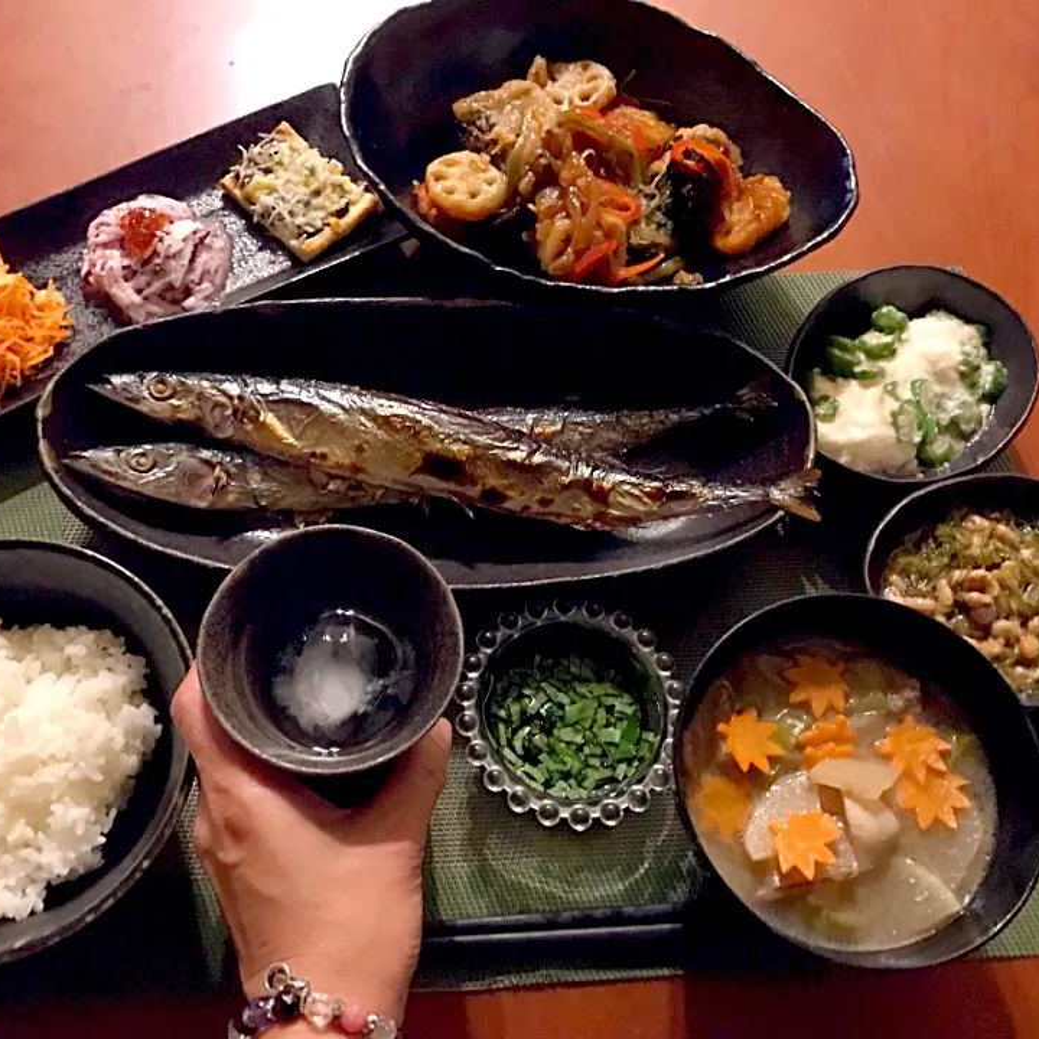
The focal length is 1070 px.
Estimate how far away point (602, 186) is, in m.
0.480
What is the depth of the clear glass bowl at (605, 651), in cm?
41.3
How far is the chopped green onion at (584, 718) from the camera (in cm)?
41.0
